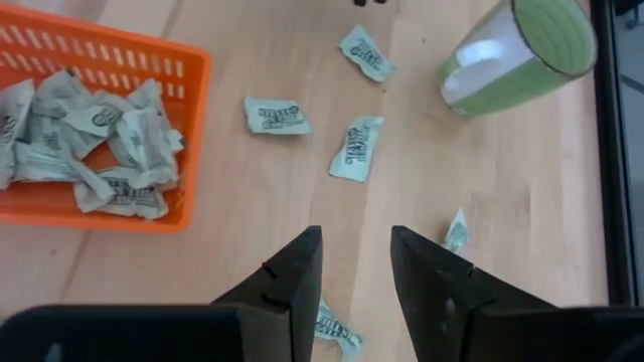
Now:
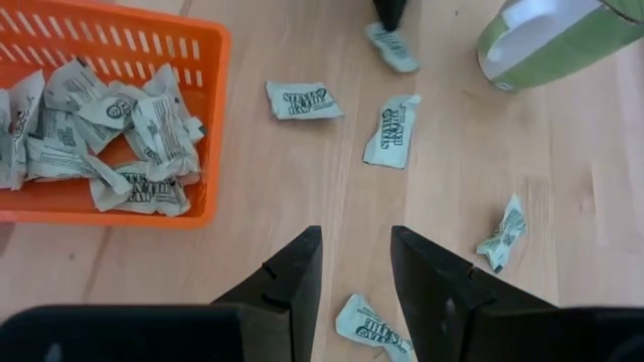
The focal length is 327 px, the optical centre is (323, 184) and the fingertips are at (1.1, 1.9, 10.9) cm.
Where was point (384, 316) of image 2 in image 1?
[337, 314]
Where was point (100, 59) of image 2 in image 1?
[87, 70]
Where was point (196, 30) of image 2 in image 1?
[181, 54]
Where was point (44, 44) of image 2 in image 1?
[35, 54]
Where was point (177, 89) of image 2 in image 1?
[160, 101]
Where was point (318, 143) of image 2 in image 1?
[288, 156]
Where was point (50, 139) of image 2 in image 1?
[37, 143]
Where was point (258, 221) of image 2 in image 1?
[230, 226]
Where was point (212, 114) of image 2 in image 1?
[192, 128]
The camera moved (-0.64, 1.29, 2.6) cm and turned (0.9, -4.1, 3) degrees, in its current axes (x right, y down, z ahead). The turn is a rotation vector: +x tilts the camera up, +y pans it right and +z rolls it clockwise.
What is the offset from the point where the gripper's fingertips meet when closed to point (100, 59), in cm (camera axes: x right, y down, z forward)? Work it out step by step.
In image 1: (87, 70)
Lens distortion: small
Corrected for the turn = (87, 70) rotated by (-0.9, 4.1, -3) degrees = (117, 92)
Disparity in y = 92 − 59 = 33 px
Pixels from centre = 92 − 184 = -92 px
Depth = (focal length × move down − pixels from centre × move ahead) ÷ disparity = (327 × 1.29 − (-92) × 2.6) ÷ 33 = (421.83 − (-239.2)) ÷ 33 = 661.03 ÷ 33 = 20.0 cm
Right of the camera ≈ -13.9 cm
Down from the camera ≈ -7.8 cm
Offset = (right, down, depth) − fingertips = (-13.9, -7.8, 20.0) − (1.1, 1.9, 10.9) = (-15.0, -9.7, 9.1) cm
Between the fingers? no
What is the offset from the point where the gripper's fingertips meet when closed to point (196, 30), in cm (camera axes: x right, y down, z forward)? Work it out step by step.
In image 1: (181, 54)
Lens distortion: small
Corrected for the turn = (181, 54) rotated by (-0.9, 4.1, -3) degrees = (203, 70)
Disparity in y = 70 − 30 = 40 px
Pixels from centre = 70 − 184 = -114 px
Depth = (focal length × move down − pixels from centre × move ahead) ÷ disparity = (327 × 1.29 − (-114) × 2.6) ÷ 40 = (421.83 − (-296.4)) ÷ 40 = 718.23 ÷ 40 = 18.0 cm
Right of the camera = (x − centre x) × depth ÷ focal length = (196 − 323) × 18.0 ÷ 327 = -7.0 cm
Down from the camera = (y − centre y) × depth ÷ focal length = (30 − 184) × 18.0 ÷ 327 = -8.5 cm
Offset = (right, down, depth) − fingertips = (-7.0, -8.5, 18.0) − (1.1, 1.9, 10.9) = (-8.1, -10.4, 7.1) cm
Between the fingers? no
